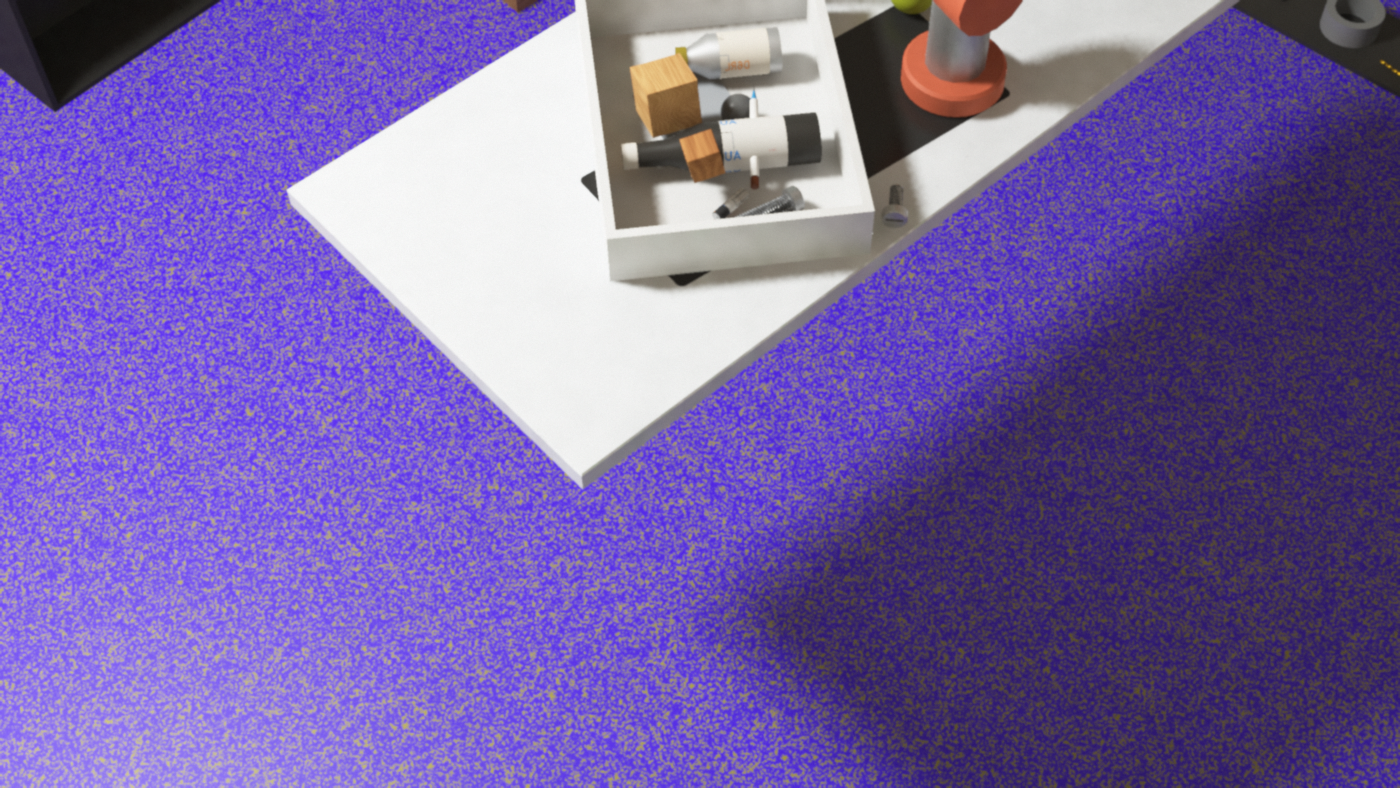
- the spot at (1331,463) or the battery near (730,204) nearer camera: battery near (730,204)
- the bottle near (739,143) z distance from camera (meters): 2.1
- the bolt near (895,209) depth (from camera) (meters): 2.1
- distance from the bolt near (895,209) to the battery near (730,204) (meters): 0.2
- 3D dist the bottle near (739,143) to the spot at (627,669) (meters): 0.9
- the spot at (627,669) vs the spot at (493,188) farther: spot at (627,669)
